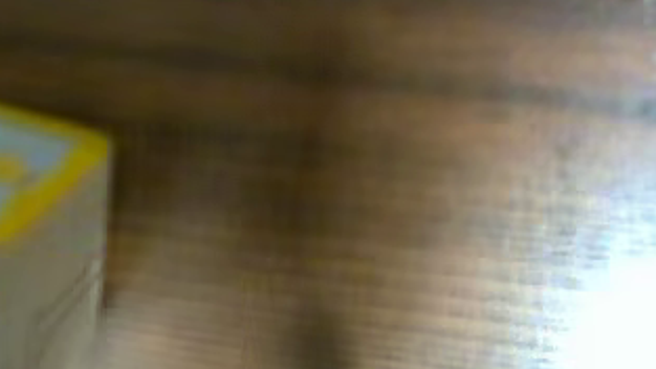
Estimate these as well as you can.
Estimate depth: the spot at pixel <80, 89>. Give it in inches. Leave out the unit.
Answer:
3.4
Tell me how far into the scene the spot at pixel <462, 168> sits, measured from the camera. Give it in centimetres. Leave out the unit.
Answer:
8.4
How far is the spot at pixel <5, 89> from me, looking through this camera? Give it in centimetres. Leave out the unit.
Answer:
8.8
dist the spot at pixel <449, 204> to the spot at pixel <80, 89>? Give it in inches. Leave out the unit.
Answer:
1.9
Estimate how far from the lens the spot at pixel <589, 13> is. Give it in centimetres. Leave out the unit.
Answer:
7.6
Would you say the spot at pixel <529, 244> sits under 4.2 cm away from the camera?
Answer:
nope
